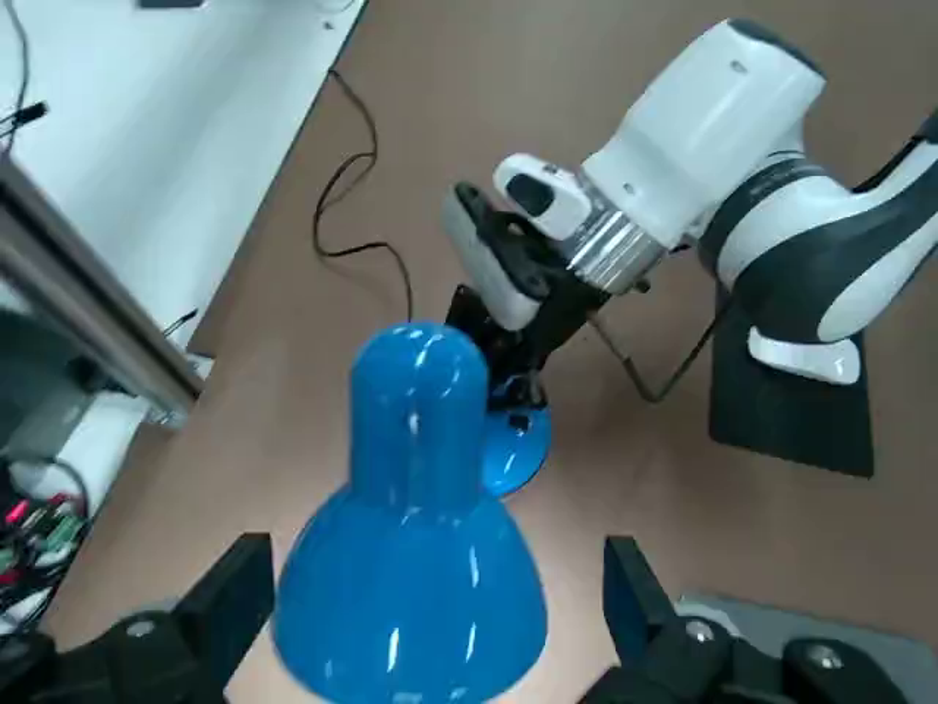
(1) Gripper needs to face the lampshade at column 411, row 543. What's the shift across and up/down? I need it in mm. Roughly is fine.
Solution: 7 mm to the left; 5 mm up.
(2) What's the range from the camera to the lampshade at column 411, row 543? I need it in mm. Roughly is fine.
Solution: 145 mm.
